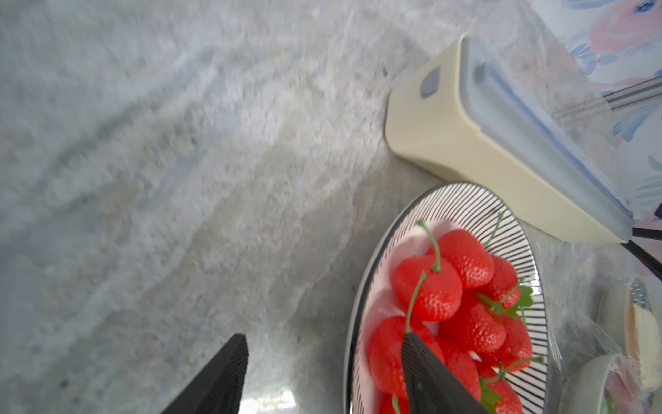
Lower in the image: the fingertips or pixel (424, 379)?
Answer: pixel (424, 379)
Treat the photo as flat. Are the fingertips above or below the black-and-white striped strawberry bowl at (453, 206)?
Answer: below
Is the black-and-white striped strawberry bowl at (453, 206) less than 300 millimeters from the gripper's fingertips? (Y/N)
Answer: Y
